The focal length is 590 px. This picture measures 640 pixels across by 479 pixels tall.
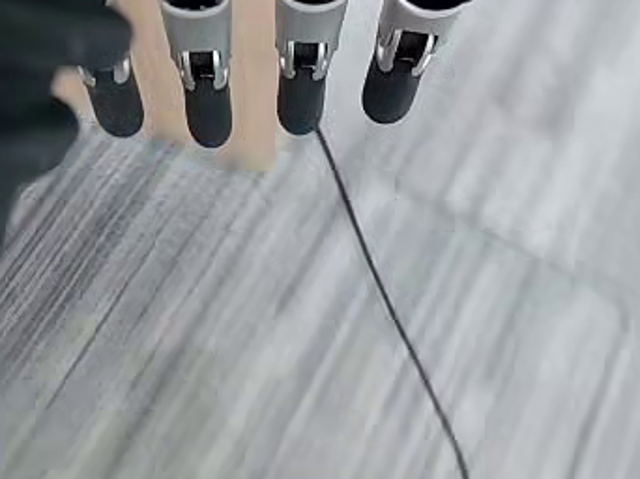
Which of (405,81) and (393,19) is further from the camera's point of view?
(405,81)

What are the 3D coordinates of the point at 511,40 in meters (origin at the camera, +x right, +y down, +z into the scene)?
(0.218, -0.235, 0.776)

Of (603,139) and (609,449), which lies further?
(603,139)

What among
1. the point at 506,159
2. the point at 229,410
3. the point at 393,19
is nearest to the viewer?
the point at 393,19

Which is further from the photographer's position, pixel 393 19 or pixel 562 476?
pixel 562 476

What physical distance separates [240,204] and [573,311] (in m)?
0.366

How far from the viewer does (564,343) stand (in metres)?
0.682

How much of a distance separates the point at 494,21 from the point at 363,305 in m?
0.388

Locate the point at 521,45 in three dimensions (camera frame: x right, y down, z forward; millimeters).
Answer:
(228, -228, 776)

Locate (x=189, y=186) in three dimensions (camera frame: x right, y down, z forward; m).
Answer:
(-0.141, -0.060, 0.632)

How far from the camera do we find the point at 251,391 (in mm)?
590

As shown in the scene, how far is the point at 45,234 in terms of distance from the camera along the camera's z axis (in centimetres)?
57.8

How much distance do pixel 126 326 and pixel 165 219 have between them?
12.2 centimetres

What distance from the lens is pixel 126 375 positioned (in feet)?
1.846

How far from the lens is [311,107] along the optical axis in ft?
0.623

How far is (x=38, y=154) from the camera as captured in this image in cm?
5.8

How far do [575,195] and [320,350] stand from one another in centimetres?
33.7

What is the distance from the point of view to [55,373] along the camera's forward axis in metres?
0.544

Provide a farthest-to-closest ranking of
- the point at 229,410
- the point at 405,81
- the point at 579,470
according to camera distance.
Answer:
1. the point at 579,470
2. the point at 229,410
3. the point at 405,81

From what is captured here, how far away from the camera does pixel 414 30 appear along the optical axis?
0.478 ft

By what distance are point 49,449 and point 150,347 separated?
0.139 meters

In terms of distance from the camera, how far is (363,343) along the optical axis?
0.632m

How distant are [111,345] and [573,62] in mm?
628
